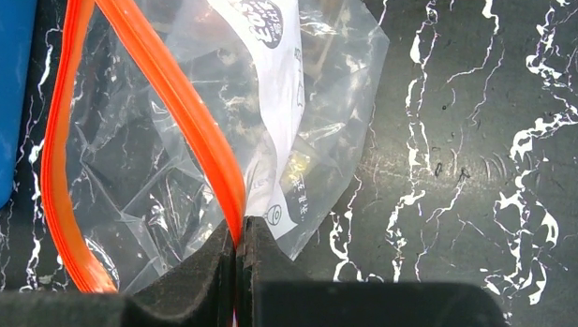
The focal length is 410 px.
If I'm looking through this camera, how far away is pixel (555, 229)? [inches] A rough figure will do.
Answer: About 14 inches from the camera.
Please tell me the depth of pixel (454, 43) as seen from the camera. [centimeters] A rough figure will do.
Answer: Around 39 centimeters.
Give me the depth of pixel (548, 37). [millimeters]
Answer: 373 millimeters.
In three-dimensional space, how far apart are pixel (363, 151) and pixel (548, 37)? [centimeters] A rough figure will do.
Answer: 19 centimeters
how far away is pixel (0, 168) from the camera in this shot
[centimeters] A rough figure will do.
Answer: Approximately 42 centimeters.
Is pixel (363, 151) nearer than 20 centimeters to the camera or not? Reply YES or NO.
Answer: NO
